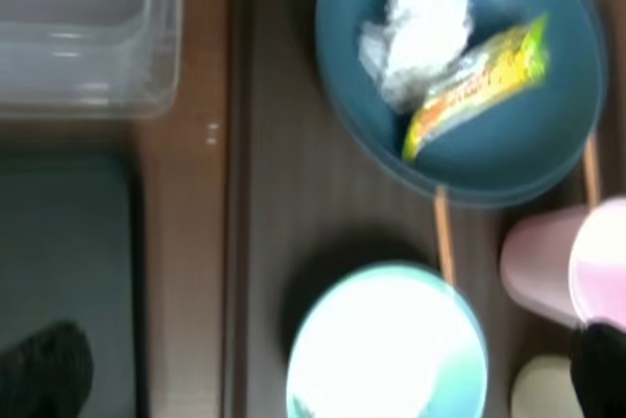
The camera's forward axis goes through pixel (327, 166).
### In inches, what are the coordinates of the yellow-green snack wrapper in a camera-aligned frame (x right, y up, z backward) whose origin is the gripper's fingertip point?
(4.8, 4.0, -10.3)

